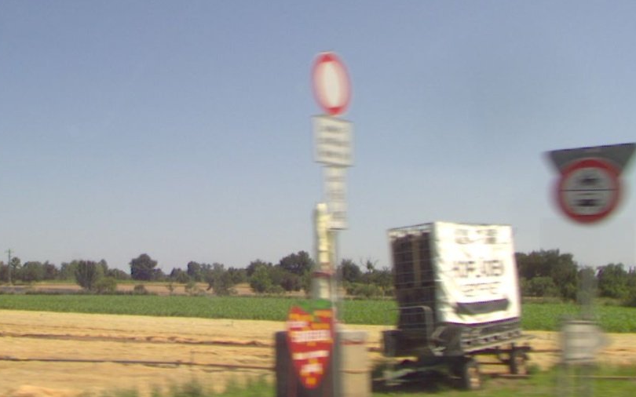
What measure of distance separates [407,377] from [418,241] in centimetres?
261

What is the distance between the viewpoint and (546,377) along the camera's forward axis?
15.8 meters

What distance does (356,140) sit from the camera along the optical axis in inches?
302

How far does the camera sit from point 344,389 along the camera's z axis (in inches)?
447

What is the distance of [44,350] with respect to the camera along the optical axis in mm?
24989

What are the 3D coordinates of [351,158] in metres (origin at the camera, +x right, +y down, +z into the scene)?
(0.29, -0.36, 7.69)

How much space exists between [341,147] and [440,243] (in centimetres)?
776

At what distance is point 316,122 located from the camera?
24.1ft

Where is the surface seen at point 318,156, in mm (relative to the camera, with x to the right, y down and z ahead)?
(-14, -350, 6924)

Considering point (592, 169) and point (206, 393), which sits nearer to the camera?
point (592, 169)

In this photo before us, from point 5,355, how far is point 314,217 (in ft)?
48.1

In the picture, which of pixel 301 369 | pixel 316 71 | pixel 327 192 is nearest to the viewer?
pixel 327 192

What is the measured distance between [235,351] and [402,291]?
39.9 ft

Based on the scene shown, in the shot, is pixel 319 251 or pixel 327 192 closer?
pixel 327 192

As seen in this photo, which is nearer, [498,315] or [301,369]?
[301,369]

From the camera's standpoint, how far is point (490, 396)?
542 inches

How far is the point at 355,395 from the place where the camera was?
1148 centimetres

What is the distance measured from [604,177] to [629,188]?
23 centimetres

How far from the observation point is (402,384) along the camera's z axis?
604 inches

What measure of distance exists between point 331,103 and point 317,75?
305mm

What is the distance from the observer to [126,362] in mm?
20128

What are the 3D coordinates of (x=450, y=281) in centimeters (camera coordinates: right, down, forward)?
(238, 149, 1508)

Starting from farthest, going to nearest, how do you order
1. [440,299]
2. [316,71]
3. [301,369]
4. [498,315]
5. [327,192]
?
[498,315]
[440,299]
[301,369]
[316,71]
[327,192]
